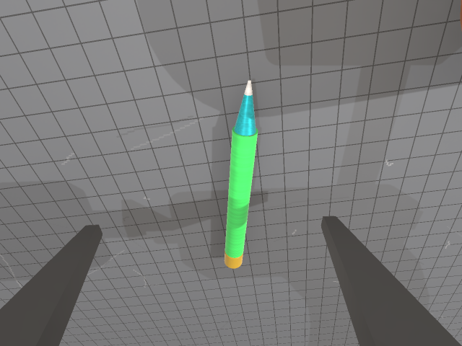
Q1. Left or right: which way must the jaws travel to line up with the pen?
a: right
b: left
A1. a

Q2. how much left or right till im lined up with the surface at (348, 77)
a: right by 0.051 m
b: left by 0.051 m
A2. a

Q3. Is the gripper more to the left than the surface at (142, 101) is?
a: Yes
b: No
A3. b

